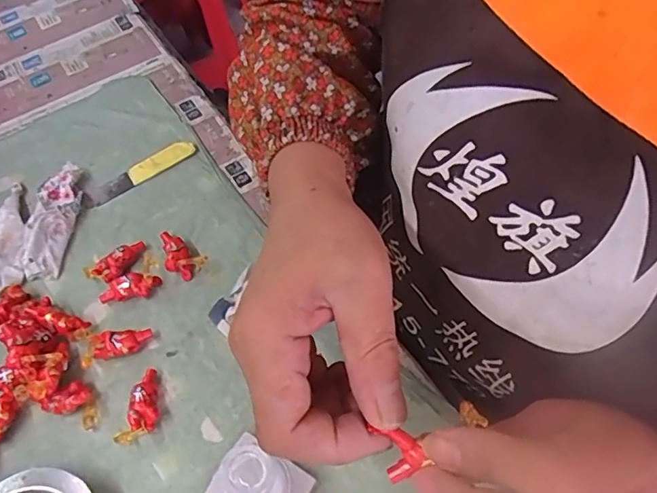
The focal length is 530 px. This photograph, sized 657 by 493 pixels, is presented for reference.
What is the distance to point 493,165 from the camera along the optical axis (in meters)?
0.257

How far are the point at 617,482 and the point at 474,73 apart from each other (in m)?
0.169

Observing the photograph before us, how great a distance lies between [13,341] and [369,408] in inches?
9.30

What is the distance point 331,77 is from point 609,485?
0.231 m

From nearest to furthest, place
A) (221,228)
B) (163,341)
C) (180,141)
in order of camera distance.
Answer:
1. (163,341)
2. (221,228)
3. (180,141)

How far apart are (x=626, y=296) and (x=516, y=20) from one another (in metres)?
0.130

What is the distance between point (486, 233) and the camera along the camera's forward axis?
27.8 centimetres

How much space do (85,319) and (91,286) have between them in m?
0.027

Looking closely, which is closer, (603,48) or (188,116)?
(603,48)

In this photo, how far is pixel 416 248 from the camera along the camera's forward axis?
302 mm

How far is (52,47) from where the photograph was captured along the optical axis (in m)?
0.544

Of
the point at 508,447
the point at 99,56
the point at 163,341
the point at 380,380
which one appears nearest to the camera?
the point at 508,447

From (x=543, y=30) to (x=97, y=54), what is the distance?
18.55 inches

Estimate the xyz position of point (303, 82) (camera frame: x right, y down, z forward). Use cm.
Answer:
(-1.4, -9.4, 30.3)

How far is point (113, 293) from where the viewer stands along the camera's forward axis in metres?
0.370

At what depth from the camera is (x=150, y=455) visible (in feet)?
1.030

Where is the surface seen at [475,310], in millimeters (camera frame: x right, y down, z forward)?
(81, 36, 301)

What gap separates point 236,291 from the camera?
369 mm

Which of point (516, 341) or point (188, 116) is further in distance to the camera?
point (188, 116)

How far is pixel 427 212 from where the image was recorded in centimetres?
28.7

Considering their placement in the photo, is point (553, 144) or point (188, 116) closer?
point (553, 144)

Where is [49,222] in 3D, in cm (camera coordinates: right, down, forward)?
(-21.4, -1.8, 39.3)

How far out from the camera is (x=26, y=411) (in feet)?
1.077
